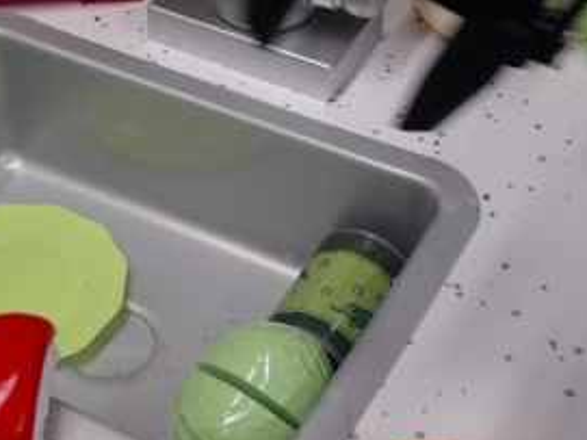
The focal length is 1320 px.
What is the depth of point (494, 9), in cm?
34.3
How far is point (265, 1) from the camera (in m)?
0.363
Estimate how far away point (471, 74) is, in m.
0.352
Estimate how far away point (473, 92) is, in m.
0.356
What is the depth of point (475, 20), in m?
0.340
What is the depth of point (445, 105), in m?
0.364
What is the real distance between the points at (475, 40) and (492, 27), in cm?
0.7
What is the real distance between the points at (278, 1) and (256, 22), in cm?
1.2
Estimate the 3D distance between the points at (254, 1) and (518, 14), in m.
0.073
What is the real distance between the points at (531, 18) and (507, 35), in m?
0.008
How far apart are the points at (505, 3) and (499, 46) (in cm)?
1.1
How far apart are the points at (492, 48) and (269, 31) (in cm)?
6.4
